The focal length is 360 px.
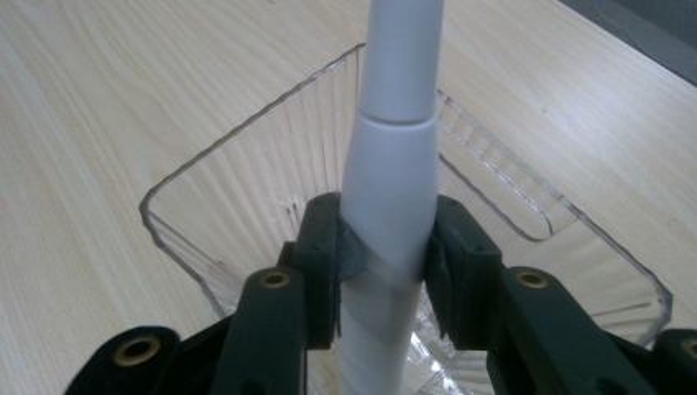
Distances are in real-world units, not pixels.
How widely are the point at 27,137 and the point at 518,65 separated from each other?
13.95 inches

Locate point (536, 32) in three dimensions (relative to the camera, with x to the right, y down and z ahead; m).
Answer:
(0.158, -0.138, 0.297)

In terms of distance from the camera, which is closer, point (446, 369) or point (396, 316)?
point (396, 316)

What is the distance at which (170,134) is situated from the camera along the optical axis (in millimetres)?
238

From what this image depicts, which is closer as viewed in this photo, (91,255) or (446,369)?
(446,369)

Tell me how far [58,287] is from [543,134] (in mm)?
315

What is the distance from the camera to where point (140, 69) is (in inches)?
10.33

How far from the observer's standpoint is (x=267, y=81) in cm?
26.2

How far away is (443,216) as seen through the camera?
0.089 m

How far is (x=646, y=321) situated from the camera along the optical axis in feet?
0.636

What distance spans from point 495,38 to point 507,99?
0.213 ft

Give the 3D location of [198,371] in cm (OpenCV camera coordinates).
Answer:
(-2.7, 3.1, 6.3)

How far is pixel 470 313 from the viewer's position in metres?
0.076

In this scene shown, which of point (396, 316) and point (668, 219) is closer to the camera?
point (396, 316)

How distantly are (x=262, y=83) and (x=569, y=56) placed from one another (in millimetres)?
245

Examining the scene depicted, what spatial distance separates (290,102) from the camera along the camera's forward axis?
0.114 m

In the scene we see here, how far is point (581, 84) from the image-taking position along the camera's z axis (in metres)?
0.273
